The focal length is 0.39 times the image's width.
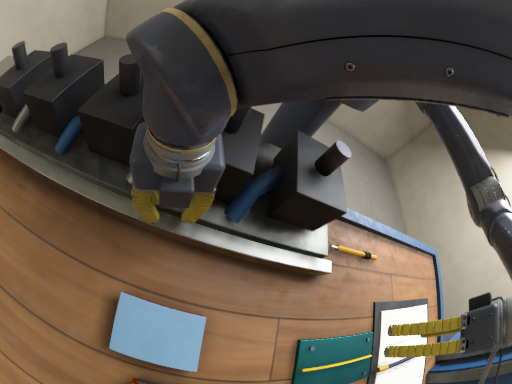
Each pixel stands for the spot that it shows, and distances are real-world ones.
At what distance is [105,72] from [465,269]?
4.603 m

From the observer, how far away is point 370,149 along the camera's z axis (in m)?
3.013

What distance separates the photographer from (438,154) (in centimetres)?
207.1

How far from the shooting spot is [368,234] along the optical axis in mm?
575

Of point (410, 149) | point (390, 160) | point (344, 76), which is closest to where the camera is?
point (344, 76)

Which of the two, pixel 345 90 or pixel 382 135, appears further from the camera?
pixel 382 135

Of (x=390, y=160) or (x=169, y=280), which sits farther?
(x=390, y=160)

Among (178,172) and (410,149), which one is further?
(410,149)

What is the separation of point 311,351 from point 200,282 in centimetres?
27.5

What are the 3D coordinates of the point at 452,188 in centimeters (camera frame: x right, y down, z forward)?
(261.3, -4.7, 175.7)

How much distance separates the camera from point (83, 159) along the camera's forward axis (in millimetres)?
262

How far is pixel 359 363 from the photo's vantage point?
330 mm

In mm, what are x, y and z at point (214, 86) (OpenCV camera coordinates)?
(-20, -51, 87)

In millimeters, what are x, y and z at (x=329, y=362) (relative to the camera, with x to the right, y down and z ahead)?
(164, 380, 312)

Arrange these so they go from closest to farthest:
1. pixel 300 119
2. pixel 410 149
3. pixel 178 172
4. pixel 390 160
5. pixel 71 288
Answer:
pixel 178 172 → pixel 71 288 → pixel 300 119 → pixel 410 149 → pixel 390 160

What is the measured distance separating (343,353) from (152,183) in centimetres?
52.0

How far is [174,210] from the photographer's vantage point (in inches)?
11.98

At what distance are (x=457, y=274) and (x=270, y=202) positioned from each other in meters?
2.698

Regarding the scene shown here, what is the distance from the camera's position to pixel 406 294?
53.3cm

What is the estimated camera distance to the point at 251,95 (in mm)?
99

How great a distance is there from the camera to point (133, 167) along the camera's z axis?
0.152 m

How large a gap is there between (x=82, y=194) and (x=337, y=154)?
436mm

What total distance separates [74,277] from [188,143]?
1.076 ft
